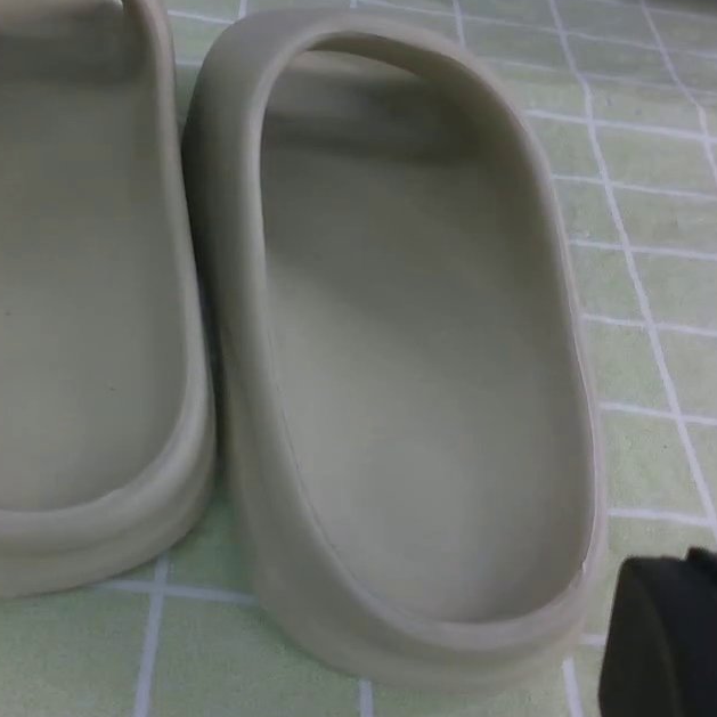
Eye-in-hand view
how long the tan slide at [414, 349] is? 0.166 m
